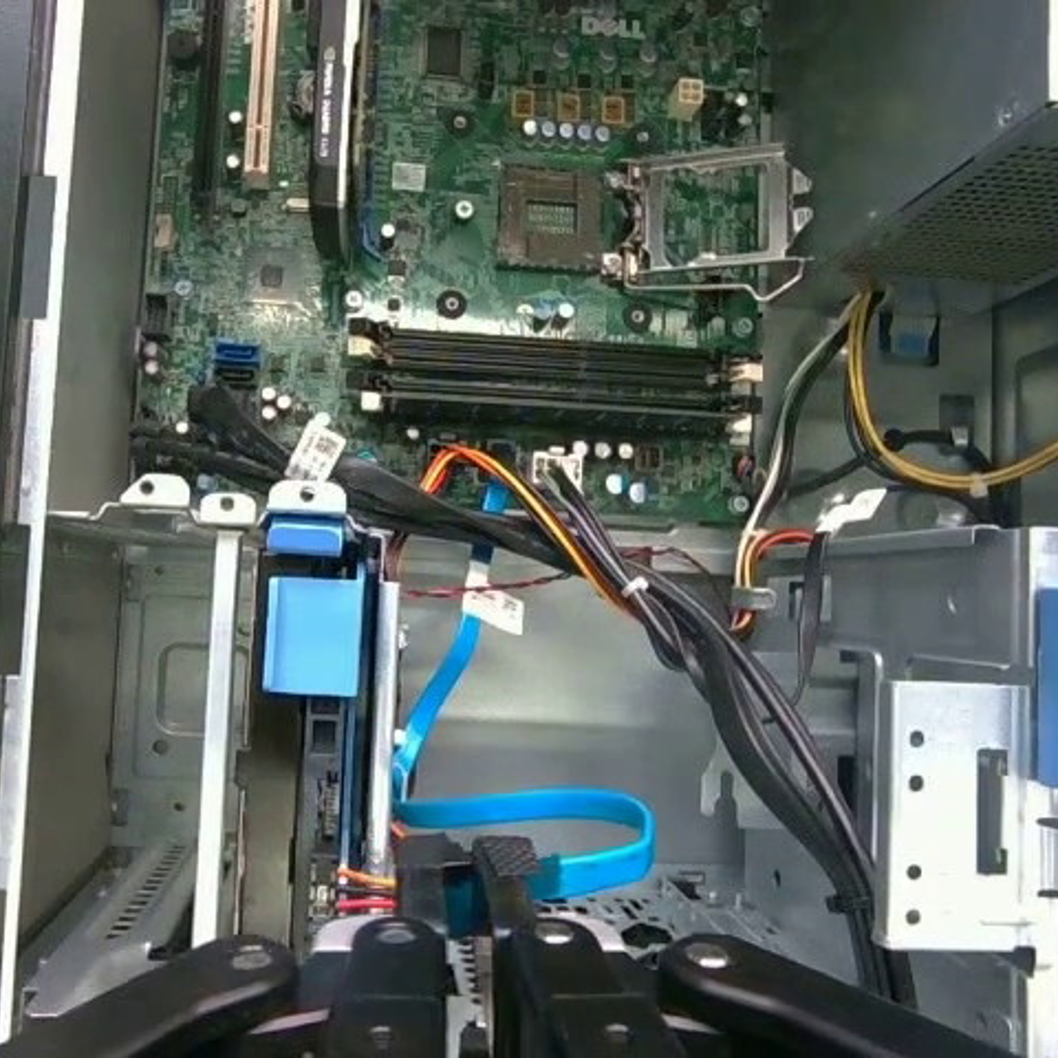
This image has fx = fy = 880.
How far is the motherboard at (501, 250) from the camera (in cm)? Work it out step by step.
Real size ≈ 22.2 cm
Opposite edges: (151, 233), (727, 262)
Size in pixels = sqrt((727 - 151)^2 + (262 - 233)^2) = 577 px
Distance from the camera = focal length * real size / size in pixels = 880 * 22.2 / 577 = 33.9 cm
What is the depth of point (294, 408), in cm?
33.9
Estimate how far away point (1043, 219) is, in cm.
27.5
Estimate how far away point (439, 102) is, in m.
0.35
